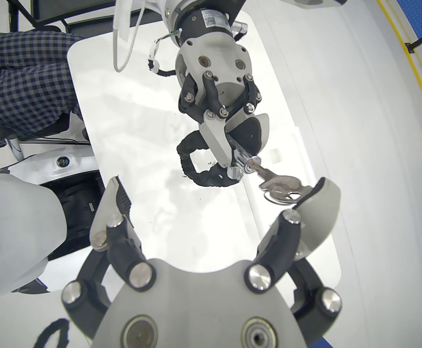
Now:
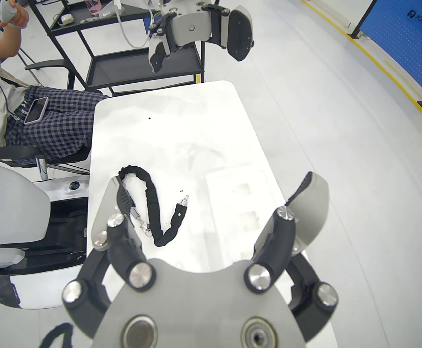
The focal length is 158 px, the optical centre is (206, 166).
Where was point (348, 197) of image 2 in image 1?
[334, 143]
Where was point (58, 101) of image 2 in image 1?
[8, 52]
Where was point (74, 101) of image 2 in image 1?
[31, 48]
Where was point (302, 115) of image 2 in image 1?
[300, 54]
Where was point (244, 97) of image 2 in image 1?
hidden
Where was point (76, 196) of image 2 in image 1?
[70, 173]
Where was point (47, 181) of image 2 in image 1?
[25, 160]
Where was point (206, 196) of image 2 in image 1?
hidden
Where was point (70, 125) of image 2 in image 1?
[38, 87]
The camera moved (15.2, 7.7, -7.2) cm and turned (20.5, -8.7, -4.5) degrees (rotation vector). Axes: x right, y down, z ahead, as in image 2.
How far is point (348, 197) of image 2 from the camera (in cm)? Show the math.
Same point in image 1: (334, 143)
Lens distortion: too large to triangulate
Depth ≈ 109.5 cm
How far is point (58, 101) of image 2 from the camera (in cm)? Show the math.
Same point in image 1: (8, 52)
Lens distortion: too large to triangulate
Depth ≈ 67.7 cm
